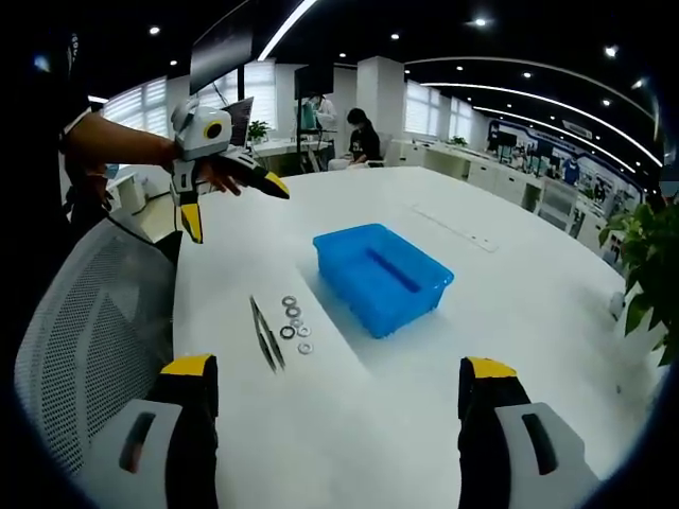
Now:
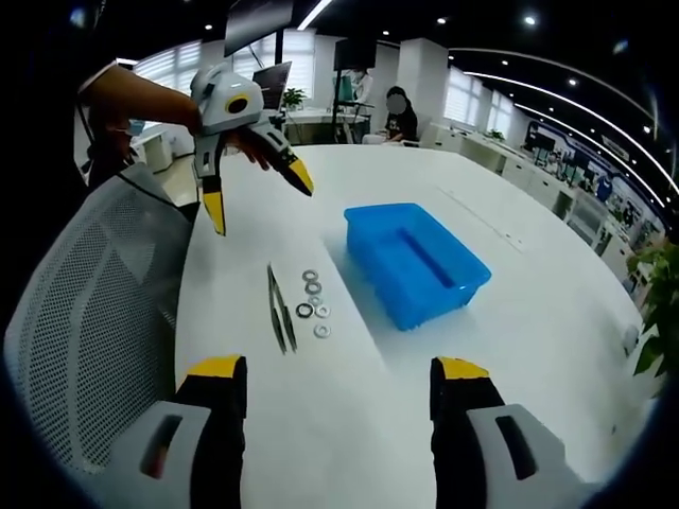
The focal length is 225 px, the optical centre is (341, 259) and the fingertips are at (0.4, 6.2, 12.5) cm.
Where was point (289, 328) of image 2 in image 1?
[276, 349]
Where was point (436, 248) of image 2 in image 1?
[402, 261]
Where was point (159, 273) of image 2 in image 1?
[149, 316]
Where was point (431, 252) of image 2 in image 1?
[398, 266]
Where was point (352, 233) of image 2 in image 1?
[323, 259]
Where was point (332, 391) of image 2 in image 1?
[321, 399]
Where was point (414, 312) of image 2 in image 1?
[386, 321]
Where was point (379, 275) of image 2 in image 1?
[351, 293]
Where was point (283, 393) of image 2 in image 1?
[278, 406]
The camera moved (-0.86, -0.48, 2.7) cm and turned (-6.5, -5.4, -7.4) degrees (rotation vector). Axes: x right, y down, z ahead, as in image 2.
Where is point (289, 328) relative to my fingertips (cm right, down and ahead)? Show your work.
Match in image 1: (276, 349)
Lens distortion: too large to triangulate
Depth by eye ≈ 21.0 cm
Right of the camera ≈ -5.1 cm
Down from the camera ≈ 6.8 cm
Offset = (right, down, depth) - fingertips = (-5.1, 6.8, 21.0) - (0.4, 6.2, 12.5) = (-5.5, 0.6, 8.5) cm
Between the fingers? no
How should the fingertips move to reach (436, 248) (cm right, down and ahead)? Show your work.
Match in image 1: (402, 261)
Lens distortion: small
With the camera's turn undone = (402, 261) rotated by (6.5, 5.4, 7.4) degrees = (427, 245)
Shift in x = 427 - 436 = -9 px, too small to triangulate
Depth by eye ≈ 29.0 cm
Right of the camera ≈ 13.1 cm
Down from the camera ≈ -1.5 cm
Offset = (right, down, depth) - fingertips = (13.1, -1.5, 29.0) - (0.4, 6.2, 12.5) = (12.7, -7.7, 16.5) cm
Between the fingers? no
